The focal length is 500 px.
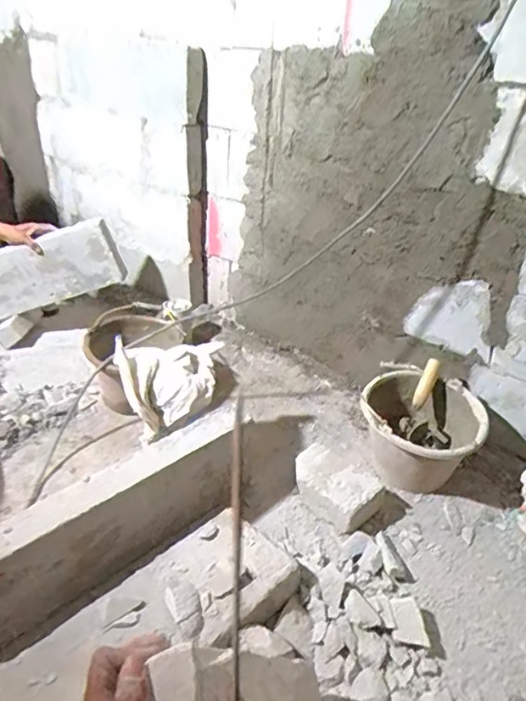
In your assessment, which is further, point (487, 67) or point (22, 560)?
point (487, 67)

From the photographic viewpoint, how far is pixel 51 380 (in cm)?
146.9

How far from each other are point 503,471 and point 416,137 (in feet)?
2.733

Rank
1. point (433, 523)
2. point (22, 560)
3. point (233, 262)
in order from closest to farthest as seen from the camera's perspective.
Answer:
point (22, 560) → point (433, 523) → point (233, 262)

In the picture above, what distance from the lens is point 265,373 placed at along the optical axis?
61.92 inches

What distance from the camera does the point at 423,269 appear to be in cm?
123.8

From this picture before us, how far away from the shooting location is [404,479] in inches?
46.55

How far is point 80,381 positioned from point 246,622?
2.842 feet

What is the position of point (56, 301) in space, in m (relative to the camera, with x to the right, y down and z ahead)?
(-0.654, -0.154, 1.588)

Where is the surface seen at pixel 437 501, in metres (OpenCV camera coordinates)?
(0.408, 0.355, 1.175)

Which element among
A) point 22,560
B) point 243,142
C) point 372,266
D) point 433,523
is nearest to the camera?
point 22,560

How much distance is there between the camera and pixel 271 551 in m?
0.952

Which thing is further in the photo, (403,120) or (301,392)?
(301,392)

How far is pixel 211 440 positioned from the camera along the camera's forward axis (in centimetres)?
103.5

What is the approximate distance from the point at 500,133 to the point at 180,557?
3.432 feet

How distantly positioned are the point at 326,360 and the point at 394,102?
728 mm

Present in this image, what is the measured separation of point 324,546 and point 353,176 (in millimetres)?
883

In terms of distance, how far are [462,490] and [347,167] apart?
85.0 centimetres

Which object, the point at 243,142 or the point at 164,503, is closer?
the point at 164,503

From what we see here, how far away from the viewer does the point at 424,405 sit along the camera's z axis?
48.92 inches

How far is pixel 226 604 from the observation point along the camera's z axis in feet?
2.756

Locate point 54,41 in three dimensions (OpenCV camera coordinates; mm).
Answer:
(-730, -1084, 1758)

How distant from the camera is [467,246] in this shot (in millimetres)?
1153
